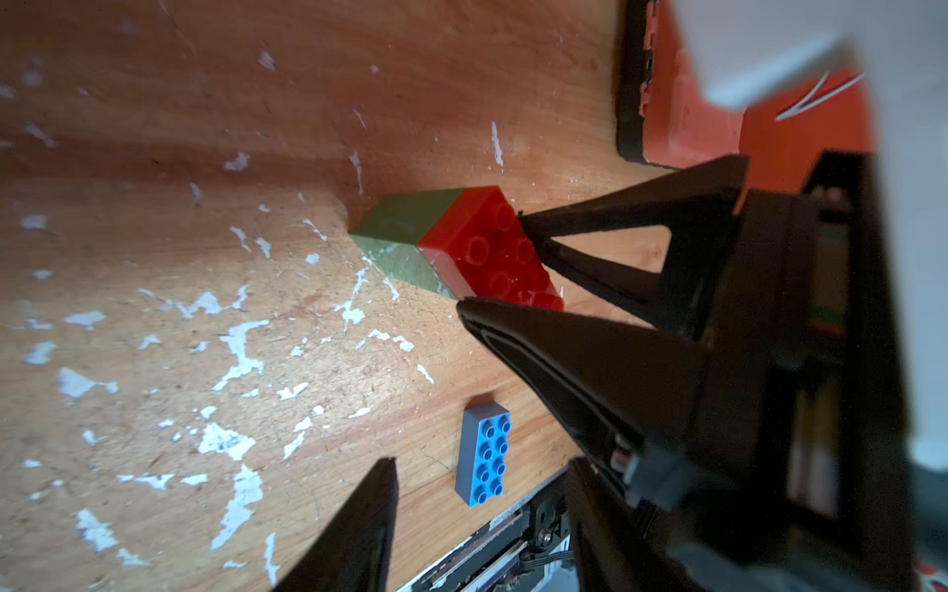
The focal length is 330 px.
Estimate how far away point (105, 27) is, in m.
0.117
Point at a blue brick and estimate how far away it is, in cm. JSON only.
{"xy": [485, 430], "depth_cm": 23.7}
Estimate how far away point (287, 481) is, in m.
0.177
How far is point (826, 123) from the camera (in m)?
0.418
